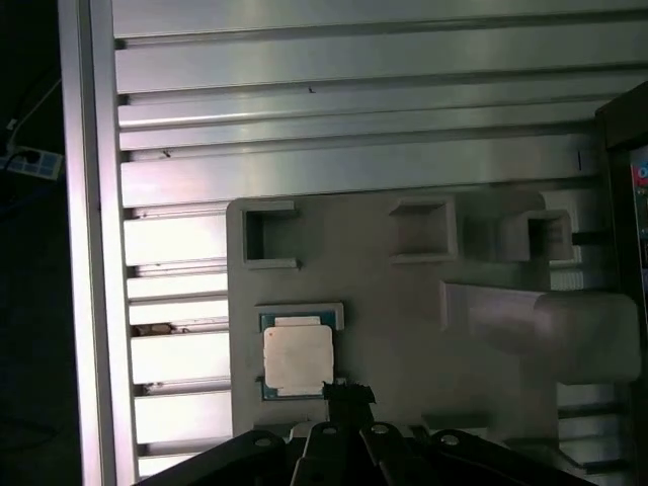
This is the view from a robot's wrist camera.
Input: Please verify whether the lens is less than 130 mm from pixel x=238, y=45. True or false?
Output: false
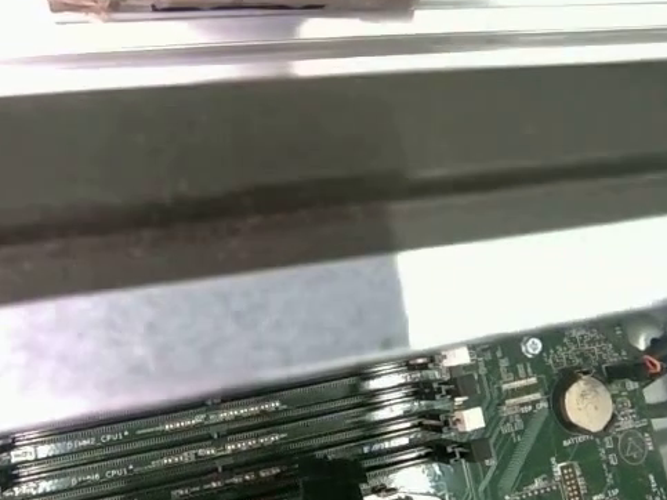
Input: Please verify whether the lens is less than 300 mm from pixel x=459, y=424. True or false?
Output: true
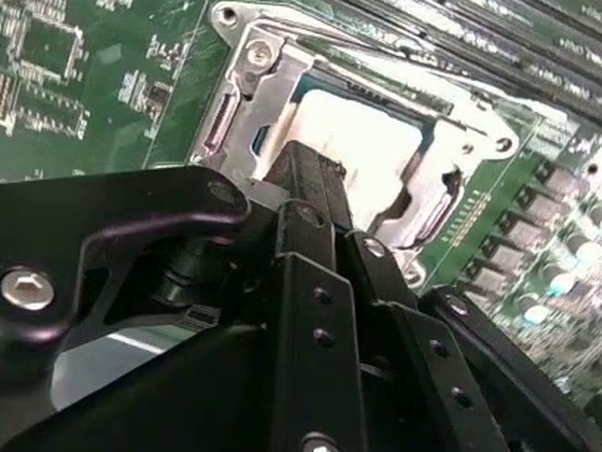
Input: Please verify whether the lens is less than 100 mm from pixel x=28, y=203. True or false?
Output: true
